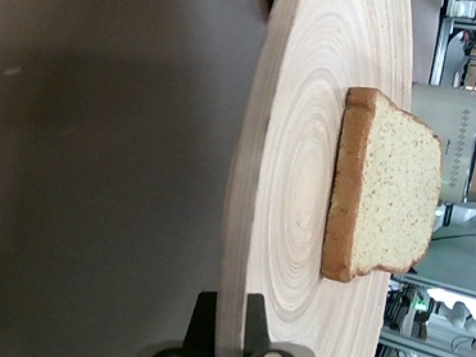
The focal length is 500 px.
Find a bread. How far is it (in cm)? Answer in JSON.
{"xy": [389, 159], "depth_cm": 32.1}
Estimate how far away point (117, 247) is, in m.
0.266
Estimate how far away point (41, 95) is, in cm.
20.2
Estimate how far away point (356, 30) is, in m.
0.279
